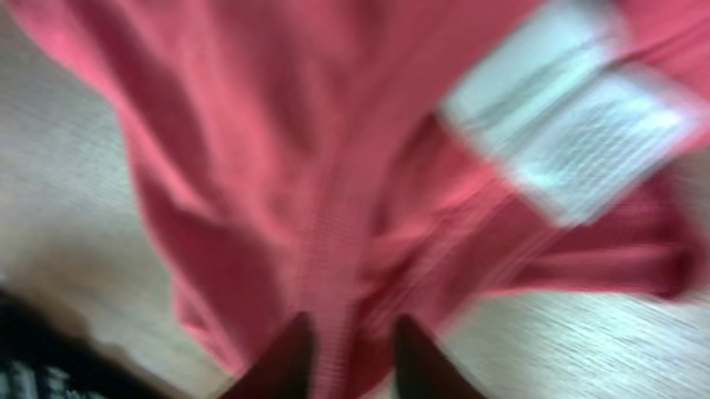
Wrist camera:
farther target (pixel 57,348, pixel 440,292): Pixel 57,348.
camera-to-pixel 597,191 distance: 0.084m.
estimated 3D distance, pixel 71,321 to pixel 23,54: 0.196m.
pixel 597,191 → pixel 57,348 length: 0.373m.
